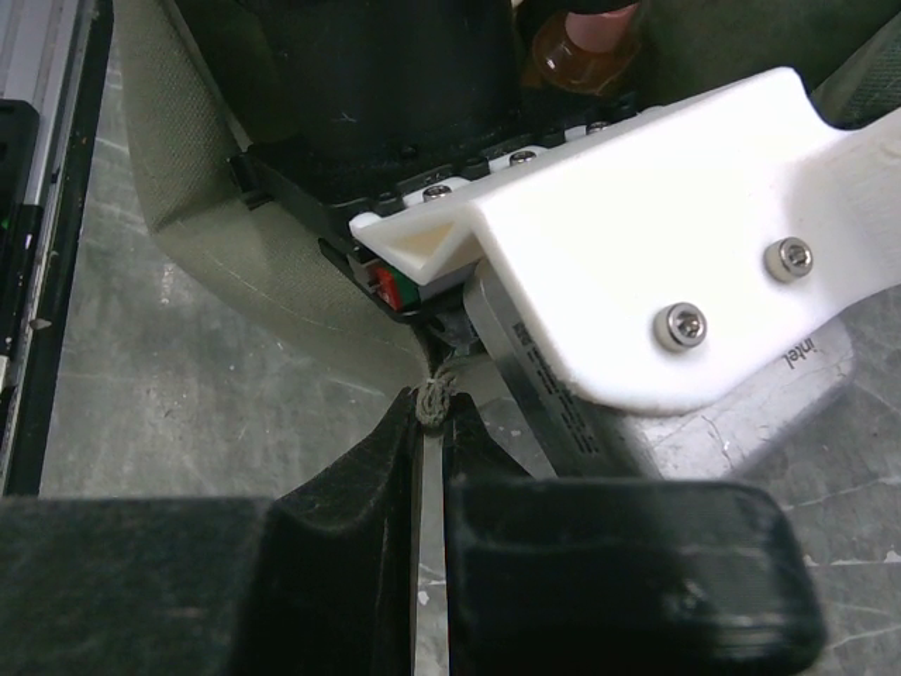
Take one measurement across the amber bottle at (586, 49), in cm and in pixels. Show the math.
True size ≈ 5.5 cm
Edge pixels: (532, 49), (637, 49)
Size in pixels = 637 - 532 = 105 px
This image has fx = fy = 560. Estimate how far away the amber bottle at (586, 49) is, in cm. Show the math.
Distance = focal length × true size / size in pixels = 560 × 5.5 / 105 = 29.3 cm
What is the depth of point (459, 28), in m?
0.111
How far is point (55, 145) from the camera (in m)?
0.428
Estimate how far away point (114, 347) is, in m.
0.391
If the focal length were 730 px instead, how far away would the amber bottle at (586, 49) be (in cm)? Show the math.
Distance = focal length × true size / size in pixels = 730 × 5.5 / 105 = 38.2 cm
